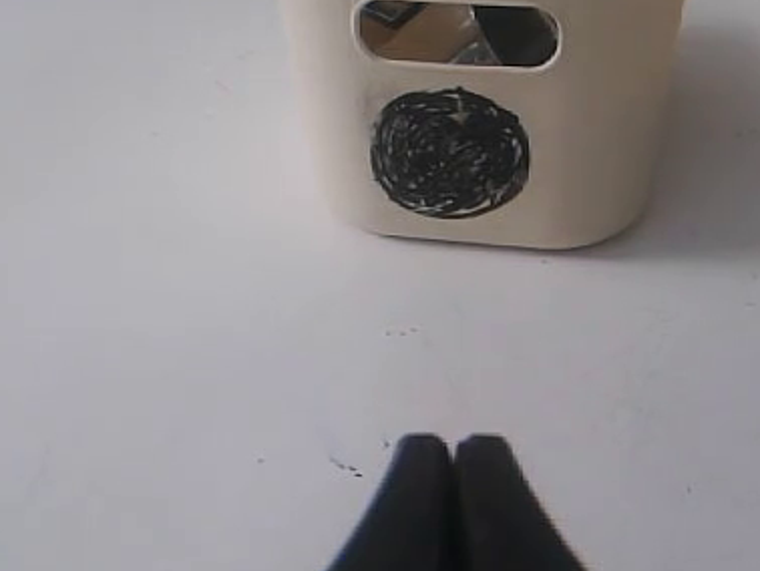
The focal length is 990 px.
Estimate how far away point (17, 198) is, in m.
0.487
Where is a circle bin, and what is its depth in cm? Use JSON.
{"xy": [445, 151], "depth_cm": 40.5}
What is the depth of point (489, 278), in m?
0.425
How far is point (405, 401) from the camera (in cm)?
36.3
